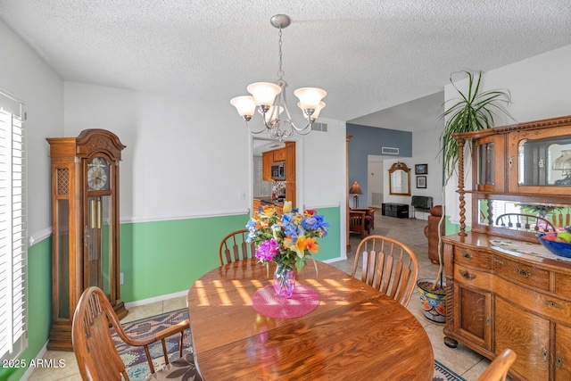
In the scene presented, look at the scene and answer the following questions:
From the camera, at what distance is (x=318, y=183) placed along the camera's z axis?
13.5 feet

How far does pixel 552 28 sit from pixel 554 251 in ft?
4.92

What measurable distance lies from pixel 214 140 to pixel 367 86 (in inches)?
75.3

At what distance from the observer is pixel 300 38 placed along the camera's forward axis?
183 centimetres

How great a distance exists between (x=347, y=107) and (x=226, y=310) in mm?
3105

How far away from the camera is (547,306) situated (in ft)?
4.93

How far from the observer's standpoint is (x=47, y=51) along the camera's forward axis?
6.49 ft

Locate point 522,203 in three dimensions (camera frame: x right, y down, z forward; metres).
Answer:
(1.90, 0.11, 2.05)

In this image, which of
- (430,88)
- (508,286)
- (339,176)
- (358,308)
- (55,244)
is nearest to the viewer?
(358,308)

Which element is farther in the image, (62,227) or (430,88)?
(430,88)

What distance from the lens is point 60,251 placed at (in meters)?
2.20

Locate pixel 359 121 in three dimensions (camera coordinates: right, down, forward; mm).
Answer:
(1936, -1785, 6656)

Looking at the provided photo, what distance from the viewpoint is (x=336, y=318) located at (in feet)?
3.96

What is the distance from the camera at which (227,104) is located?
330 centimetres

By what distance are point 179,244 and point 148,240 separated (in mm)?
337

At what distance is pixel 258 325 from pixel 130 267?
2.33 metres

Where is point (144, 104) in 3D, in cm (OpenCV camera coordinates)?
(-158, -96, 288)

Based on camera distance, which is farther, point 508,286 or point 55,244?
point 55,244

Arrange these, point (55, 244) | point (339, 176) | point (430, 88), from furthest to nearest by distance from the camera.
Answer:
point (339, 176)
point (430, 88)
point (55, 244)

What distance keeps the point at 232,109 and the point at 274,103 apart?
5.73 feet

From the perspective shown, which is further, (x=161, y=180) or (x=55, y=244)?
(x=161, y=180)

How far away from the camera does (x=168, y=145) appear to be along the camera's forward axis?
118 inches

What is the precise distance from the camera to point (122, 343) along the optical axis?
223cm
